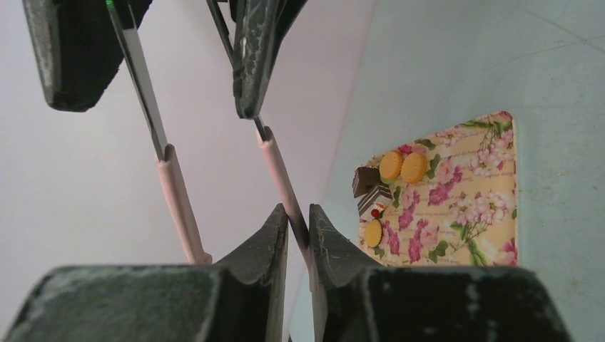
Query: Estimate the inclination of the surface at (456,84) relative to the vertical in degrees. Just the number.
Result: 90
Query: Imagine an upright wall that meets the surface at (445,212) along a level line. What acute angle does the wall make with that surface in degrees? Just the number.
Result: 89
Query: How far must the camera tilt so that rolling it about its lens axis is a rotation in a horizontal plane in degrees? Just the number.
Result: 72
